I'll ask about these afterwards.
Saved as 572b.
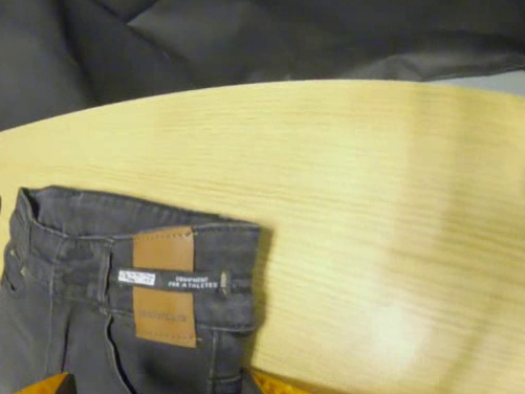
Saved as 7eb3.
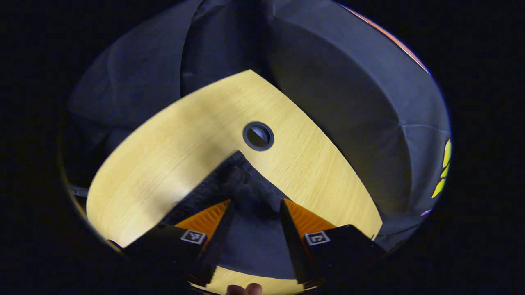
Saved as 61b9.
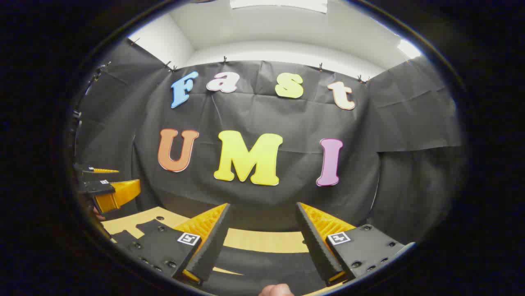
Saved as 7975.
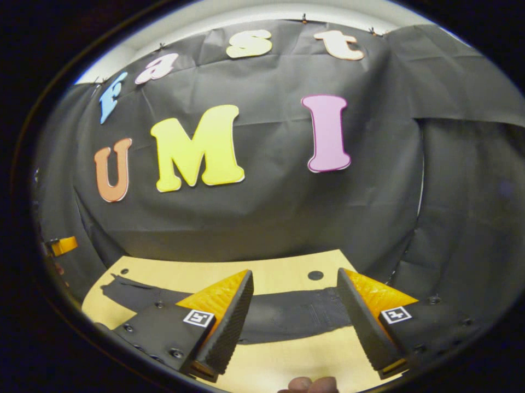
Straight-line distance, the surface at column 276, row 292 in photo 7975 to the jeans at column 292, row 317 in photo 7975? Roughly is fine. 124 millimetres.
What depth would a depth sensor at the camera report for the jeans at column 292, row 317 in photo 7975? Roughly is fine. 345 millimetres.
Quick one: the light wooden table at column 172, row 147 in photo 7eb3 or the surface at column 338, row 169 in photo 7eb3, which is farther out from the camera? The surface at column 338, row 169 in photo 7eb3.
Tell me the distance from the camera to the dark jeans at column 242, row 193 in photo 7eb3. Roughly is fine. 167 millimetres.
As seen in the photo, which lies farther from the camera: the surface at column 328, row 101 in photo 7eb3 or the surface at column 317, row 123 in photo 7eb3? The surface at column 317, row 123 in photo 7eb3.
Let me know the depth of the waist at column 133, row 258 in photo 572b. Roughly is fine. 185 millimetres.
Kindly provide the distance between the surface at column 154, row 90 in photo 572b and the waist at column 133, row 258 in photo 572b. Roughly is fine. 732 millimetres.
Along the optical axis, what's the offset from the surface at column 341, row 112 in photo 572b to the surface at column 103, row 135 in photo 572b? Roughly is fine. 97 millimetres.
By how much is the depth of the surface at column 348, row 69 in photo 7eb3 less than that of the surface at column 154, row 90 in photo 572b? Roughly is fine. 660 millimetres.
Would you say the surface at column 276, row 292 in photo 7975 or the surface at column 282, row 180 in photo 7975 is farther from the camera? The surface at column 282, row 180 in photo 7975.
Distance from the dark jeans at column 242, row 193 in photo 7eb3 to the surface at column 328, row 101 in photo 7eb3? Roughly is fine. 241 millimetres.
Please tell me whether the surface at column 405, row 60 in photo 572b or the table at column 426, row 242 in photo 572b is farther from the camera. The surface at column 405, row 60 in photo 572b.
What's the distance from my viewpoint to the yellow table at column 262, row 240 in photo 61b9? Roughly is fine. 578 millimetres.
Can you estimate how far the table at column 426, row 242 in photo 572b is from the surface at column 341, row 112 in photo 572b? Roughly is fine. 80 millimetres.
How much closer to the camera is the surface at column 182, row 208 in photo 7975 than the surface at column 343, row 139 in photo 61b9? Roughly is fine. 113 millimetres.
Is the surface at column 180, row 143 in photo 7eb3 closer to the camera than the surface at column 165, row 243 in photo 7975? Yes.
